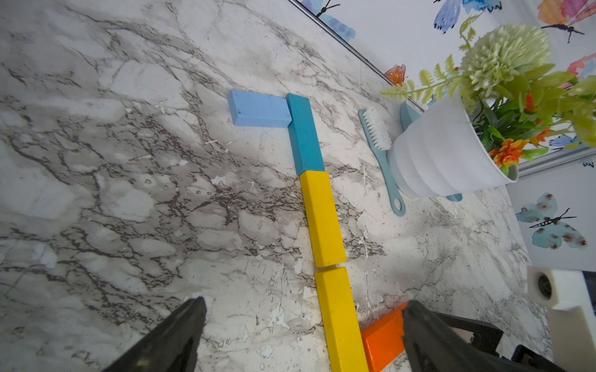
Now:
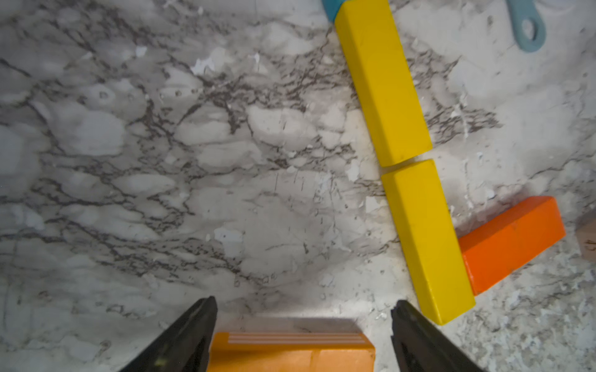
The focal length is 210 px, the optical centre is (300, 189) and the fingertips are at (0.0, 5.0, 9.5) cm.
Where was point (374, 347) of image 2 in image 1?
out of view
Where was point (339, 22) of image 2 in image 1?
[302, 176]
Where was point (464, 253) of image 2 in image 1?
[365, 338]
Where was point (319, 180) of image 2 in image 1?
[275, 269]
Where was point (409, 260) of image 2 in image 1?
[328, 340]
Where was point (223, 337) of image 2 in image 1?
out of view
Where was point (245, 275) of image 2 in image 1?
[206, 337]
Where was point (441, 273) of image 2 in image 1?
[349, 352]
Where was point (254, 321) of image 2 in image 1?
out of view
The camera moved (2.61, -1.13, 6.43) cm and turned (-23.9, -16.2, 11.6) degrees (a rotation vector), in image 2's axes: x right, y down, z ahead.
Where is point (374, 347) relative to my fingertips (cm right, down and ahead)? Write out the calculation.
In image 1: out of view, so can't triangulate
Depth ≈ 11.3 cm
Right of the camera ≈ 4.0 cm
Down from the camera ≈ 8.0 cm
Offset = (right, down, depth) - fingertips = (4.0, 8.0, 11.3) - (0.0, 5.0, 9.5) = (4.0, 3.0, 1.8) cm
Between the fingers? no
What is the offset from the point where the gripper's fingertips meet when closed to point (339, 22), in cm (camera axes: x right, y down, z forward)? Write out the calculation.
In image 1: (302, 176)
Lens distortion: small, but non-square pixels can throw off triangulation
Depth ≈ 12.4 cm
Right of the camera ≈ 2.3 cm
Down from the camera ≈ -9.3 cm
Offset = (right, down, depth) - fingertips = (2.3, -9.3, 12.4) - (0.0, 5.0, 9.5) = (2.3, -14.3, 2.9) cm
Between the fingers? no
